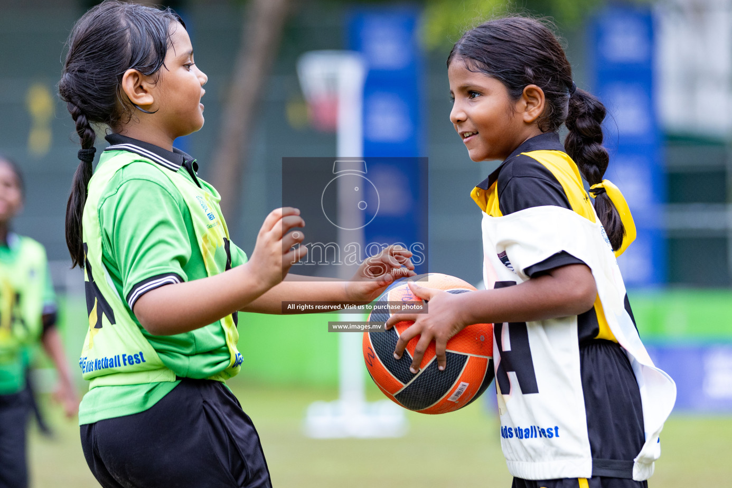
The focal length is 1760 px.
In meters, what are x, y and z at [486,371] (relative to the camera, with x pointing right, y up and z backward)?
(0.34, -0.36, -5.04)

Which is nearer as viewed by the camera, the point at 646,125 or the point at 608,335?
the point at 608,335

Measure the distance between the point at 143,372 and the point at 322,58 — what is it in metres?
20.1

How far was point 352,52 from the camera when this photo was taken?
28.6m

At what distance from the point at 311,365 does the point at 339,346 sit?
25.7 inches

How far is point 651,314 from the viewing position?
23.2 meters

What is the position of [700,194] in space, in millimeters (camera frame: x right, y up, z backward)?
(5698, 841, -30084)

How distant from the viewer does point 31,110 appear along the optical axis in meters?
33.0

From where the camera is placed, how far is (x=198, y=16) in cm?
3304

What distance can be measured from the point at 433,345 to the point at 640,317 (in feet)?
61.5

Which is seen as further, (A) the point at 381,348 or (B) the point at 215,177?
(B) the point at 215,177

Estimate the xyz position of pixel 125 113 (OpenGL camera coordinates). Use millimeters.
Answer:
(-610, 331, -4481)

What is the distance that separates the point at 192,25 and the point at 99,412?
28148mm

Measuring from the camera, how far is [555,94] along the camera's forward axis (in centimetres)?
504

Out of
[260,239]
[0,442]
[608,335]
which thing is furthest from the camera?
[0,442]

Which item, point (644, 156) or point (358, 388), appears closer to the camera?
point (358, 388)

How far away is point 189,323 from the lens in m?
3.74

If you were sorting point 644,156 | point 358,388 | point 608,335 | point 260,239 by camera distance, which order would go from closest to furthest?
point 260,239 < point 608,335 < point 358,388 < point 644,156

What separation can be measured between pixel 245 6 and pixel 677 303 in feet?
43.9

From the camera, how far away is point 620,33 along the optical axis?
2689 centimetres

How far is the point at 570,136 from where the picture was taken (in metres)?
5.24

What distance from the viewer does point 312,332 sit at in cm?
2690

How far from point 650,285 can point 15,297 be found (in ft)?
57.8
